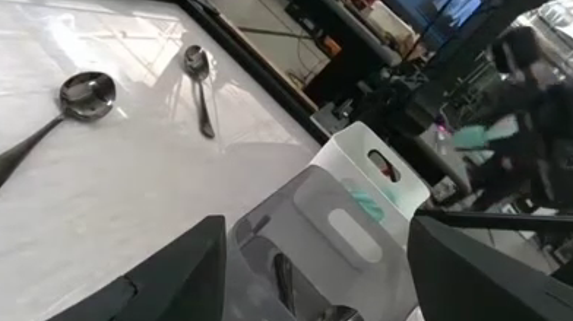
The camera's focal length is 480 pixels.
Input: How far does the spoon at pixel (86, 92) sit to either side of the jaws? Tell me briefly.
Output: Should be 6.2 in left.
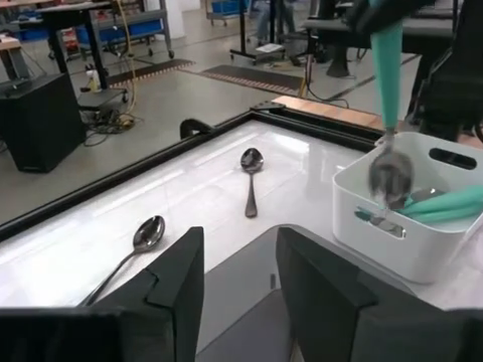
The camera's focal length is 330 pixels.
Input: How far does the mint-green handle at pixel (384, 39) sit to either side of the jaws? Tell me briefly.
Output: Should be 4.4 in right.
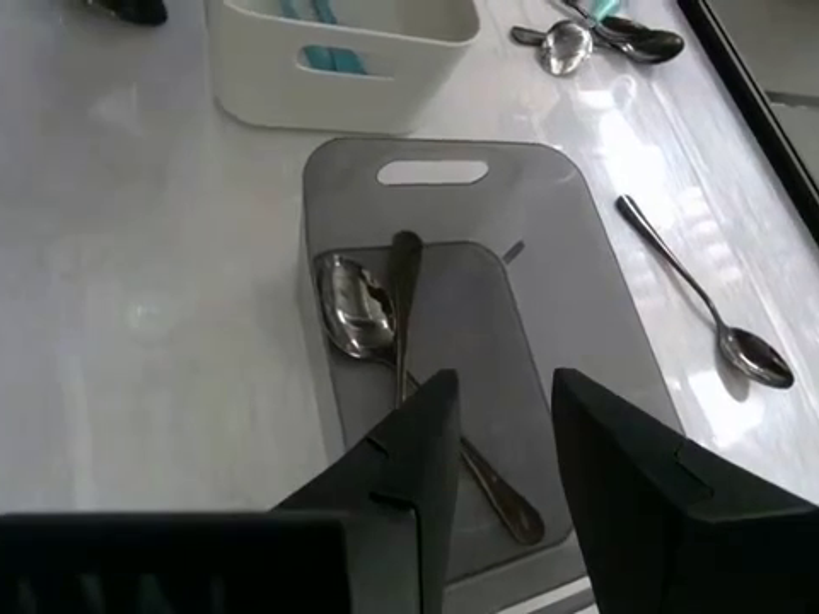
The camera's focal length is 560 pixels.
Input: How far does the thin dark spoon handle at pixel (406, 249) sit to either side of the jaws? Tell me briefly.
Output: Should be 1.7 in left.
